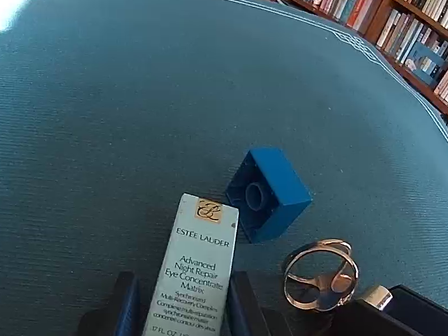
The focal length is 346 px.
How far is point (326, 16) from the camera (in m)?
1.310
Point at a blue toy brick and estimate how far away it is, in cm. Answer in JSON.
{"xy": [268, 194], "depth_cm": 14.2}
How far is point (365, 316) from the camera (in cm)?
10.4
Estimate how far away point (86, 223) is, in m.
0.139
